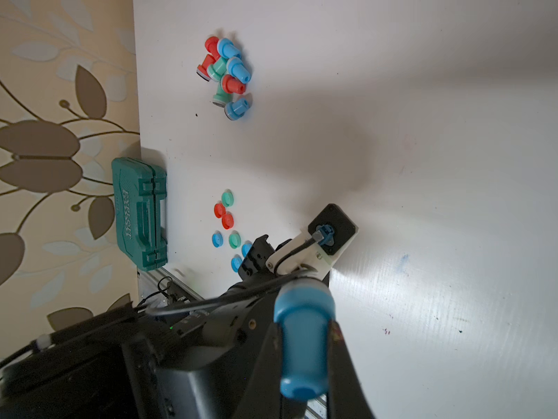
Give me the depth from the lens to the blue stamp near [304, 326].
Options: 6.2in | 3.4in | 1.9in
3.4in

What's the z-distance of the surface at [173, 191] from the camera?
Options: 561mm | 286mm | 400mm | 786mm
561mm

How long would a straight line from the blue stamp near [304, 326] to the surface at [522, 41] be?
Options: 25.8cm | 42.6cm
25.8cm

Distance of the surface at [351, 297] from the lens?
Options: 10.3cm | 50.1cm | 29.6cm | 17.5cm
29.6cm

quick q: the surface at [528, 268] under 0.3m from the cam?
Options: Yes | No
Yes

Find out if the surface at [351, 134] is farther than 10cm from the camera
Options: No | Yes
Yes

